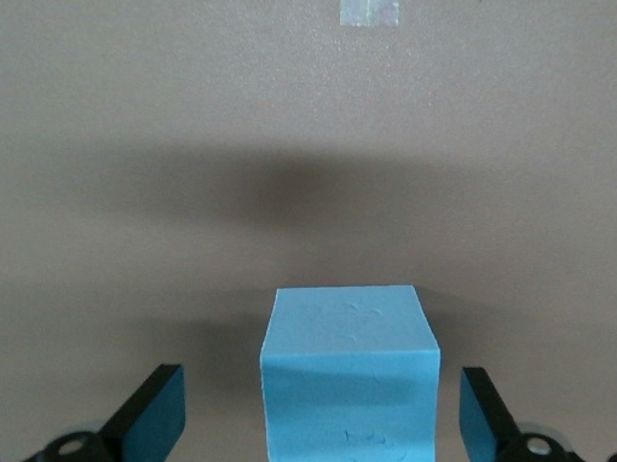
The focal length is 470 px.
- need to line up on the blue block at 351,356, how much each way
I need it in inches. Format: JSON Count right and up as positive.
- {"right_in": 0.4, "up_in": 0.5}
